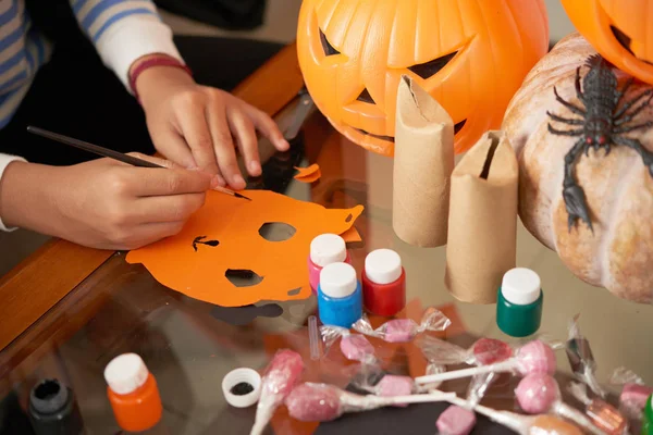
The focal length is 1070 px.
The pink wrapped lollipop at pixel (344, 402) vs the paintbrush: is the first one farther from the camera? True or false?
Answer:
false
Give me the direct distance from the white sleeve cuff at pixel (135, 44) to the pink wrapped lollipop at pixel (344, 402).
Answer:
446 mm
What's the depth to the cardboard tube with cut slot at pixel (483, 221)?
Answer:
658 mm
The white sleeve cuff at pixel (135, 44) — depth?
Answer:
951 mm
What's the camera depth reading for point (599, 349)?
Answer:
681 mm
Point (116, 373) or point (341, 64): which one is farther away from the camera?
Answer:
point (341, 64)
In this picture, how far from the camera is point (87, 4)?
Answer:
991 mm
